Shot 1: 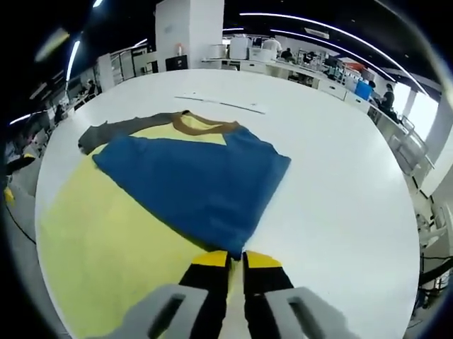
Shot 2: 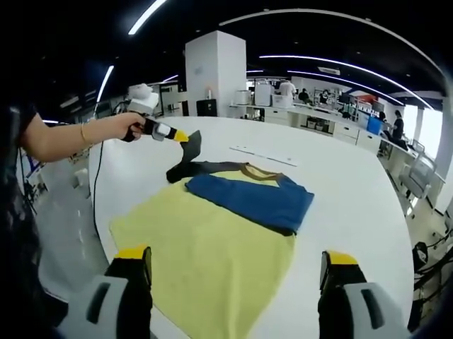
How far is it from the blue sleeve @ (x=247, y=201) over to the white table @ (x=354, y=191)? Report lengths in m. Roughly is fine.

0.35

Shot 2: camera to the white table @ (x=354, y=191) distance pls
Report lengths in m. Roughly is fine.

0.35

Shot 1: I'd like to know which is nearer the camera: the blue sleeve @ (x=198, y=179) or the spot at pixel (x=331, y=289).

spot at pixel (x=331, y=289)

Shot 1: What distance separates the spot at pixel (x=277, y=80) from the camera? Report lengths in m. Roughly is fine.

0.58

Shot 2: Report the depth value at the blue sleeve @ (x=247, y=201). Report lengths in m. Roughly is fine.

0.33

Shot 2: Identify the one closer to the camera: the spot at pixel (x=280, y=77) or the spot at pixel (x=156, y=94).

spot at pixel (x=156, y=94)

